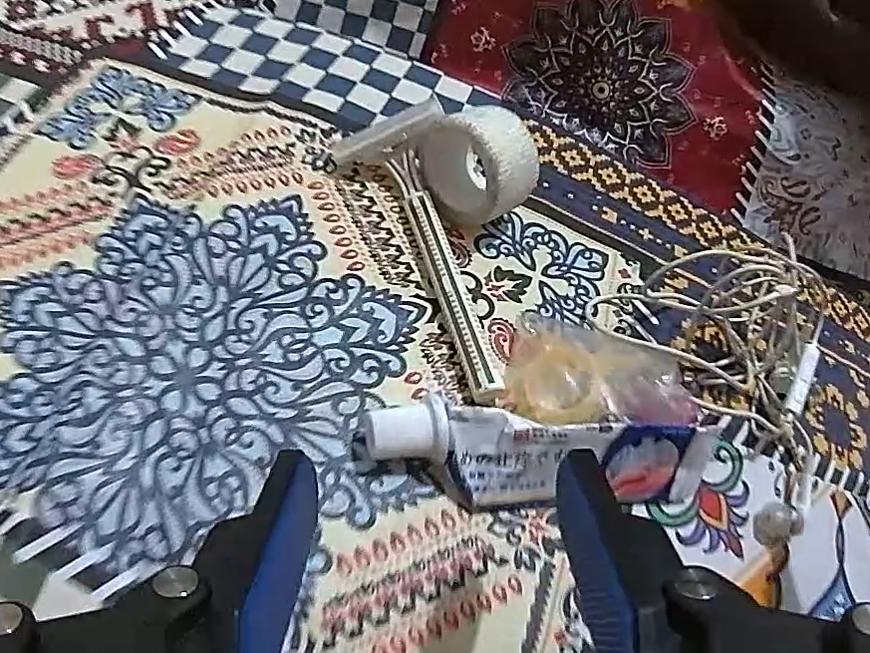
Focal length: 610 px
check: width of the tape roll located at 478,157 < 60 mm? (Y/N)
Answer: Y
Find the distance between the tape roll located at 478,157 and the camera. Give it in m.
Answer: 0.19 m
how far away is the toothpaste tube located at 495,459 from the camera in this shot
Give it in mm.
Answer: 158 mm
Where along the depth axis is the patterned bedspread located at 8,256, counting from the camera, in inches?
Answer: 6 in
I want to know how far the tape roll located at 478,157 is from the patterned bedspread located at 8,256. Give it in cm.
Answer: 15 cm
